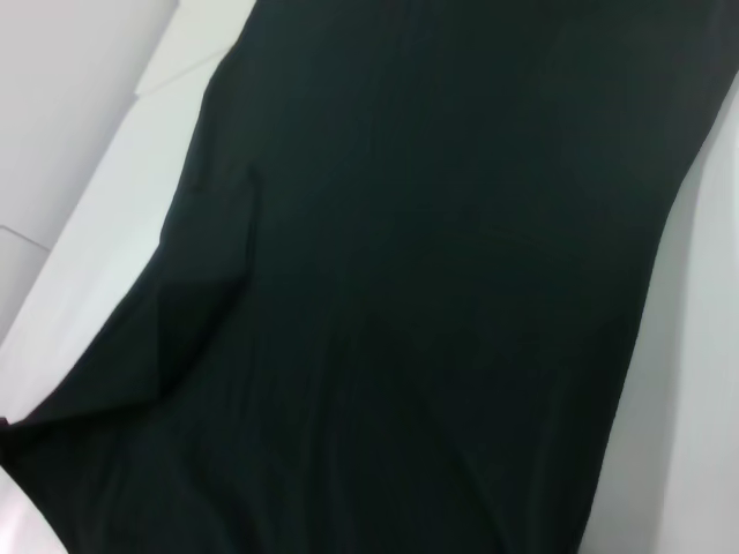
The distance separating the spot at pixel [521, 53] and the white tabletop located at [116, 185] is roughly 564 mm.
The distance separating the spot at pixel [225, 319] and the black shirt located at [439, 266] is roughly 184 mm.
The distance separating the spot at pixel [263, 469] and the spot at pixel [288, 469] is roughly 20 mm.
